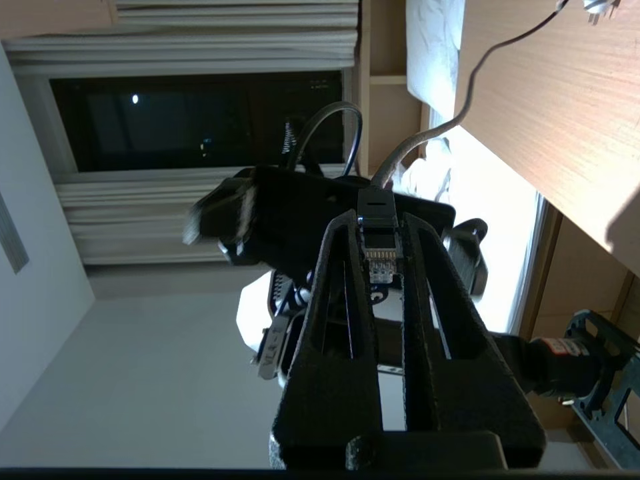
(1) Of pixel (35, 205) and pixel (585, 131), which sits deeper in the scene?
Solution: Pixel (35, 205)
(2) What's the depth to pixel (617, 205)?
Solution: Roughly 1.7ft
(3) Pixel (597, 369) and pixel (19, 337): which of them is farther from the lens?
Solution: Pixel (19, 337)
(4) Pixel (202, 69) is how far from the camera?
Solution: Roughly 11.7ft
(5) how far away is pixel (35, 205) from pixel (19, 337)
Solution: Roughly 2.9ft
(6) Estimate depth: pixel (33, 356).
Solution: Roughly 9.6ft
(7) What's the distance between pixel (597, 369) and pixel (585, 131)?
Solution: Roughly 1.2ft
(8) What's the as-the-crow-flies distance from pixel (202, 69) to pixel (617, 205)?
Solution: Roughly 11.8ft
